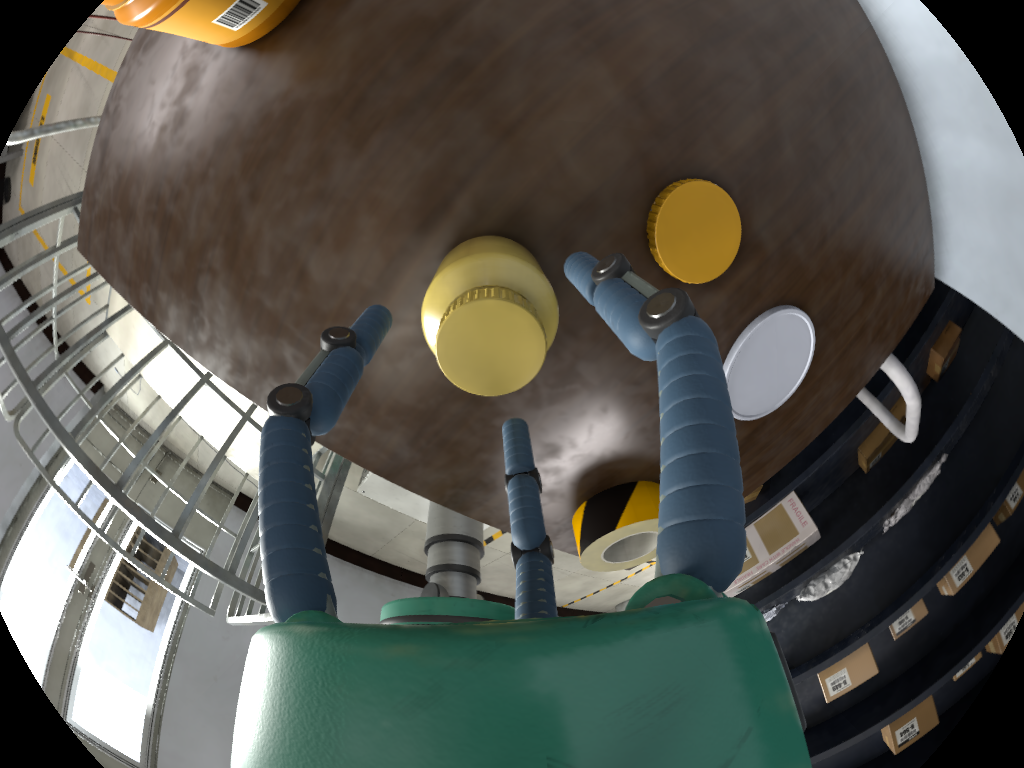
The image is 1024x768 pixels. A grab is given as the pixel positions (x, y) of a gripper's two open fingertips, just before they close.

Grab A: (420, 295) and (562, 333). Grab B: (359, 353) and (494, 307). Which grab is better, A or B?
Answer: A

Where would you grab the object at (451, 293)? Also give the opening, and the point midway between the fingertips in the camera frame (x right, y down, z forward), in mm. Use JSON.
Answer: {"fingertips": [[411, 316], [569, 313]], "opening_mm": 90, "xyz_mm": [-12, -39, 186]}

